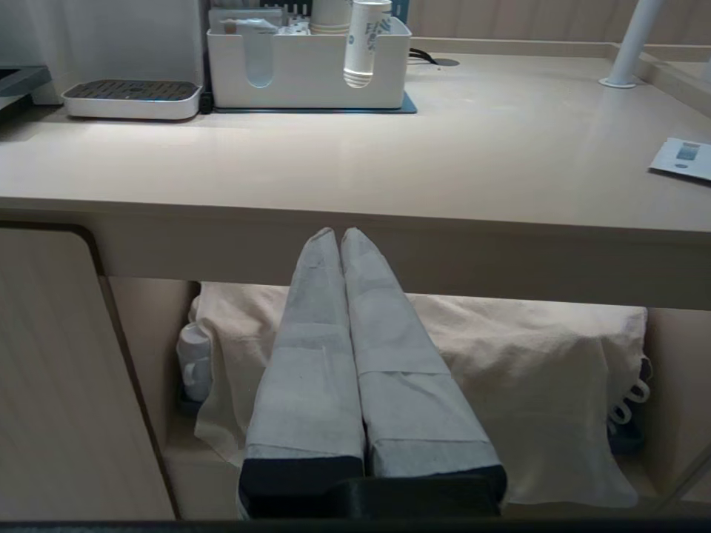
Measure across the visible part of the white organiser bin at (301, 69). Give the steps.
Real span ≈ 27.8 cm
Endpoints: (211, 76), (407, 62)
Span in pixels = sqrt((407 - 211)^2 + (76 - 62)^2) = 196 px
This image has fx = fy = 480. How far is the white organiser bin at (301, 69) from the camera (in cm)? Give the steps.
Depth = focal length * real span / span in pixels = 480 * 27.8 / 196 = 68.1 cm
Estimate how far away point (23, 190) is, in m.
0.510
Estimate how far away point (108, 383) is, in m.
0.671
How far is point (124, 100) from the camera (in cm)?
66.1
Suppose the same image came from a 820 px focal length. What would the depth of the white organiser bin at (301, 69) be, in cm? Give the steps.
Depth = focal length * real span / span in pixels = 820 * 27.8 / 196 = 116.3 cm
